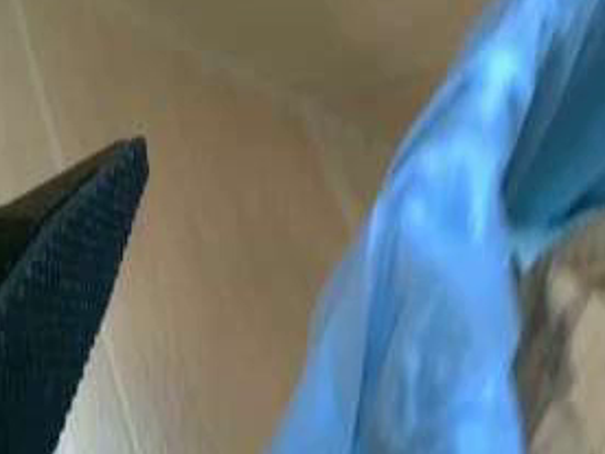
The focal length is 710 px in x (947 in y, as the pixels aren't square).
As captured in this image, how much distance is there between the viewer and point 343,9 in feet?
1.530

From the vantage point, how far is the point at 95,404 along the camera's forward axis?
14.12 inches

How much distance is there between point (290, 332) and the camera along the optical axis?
387 millimetres

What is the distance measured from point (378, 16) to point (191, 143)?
145mm

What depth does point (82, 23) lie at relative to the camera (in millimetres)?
427

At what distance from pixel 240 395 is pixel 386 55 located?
0.634ft

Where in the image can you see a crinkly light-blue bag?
(553, 178)

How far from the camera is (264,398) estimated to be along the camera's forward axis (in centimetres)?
37.4

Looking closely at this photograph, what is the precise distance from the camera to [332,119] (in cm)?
43.6

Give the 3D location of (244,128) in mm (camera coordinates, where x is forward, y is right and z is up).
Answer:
(424, -33, 44)

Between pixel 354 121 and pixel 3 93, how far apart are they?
0.200m

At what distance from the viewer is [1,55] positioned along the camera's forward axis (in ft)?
1.350

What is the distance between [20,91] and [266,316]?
0.547ft

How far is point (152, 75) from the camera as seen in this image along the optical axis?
42.5 centimetres

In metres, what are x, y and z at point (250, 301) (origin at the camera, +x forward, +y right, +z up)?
(0.390, -0.026, -0.029)
